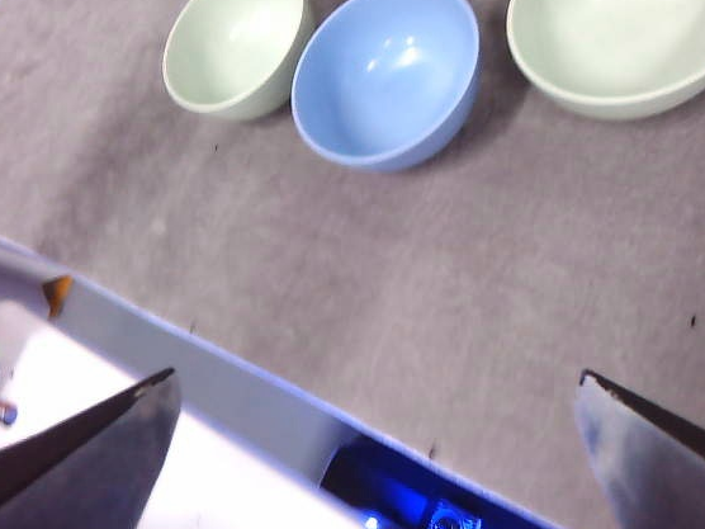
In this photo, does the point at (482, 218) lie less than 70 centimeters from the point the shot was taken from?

Yes

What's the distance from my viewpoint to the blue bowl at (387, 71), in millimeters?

439

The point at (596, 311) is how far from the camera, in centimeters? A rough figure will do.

32

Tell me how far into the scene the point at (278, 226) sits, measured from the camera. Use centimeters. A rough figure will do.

45

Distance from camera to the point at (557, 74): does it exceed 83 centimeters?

No

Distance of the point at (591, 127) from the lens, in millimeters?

360

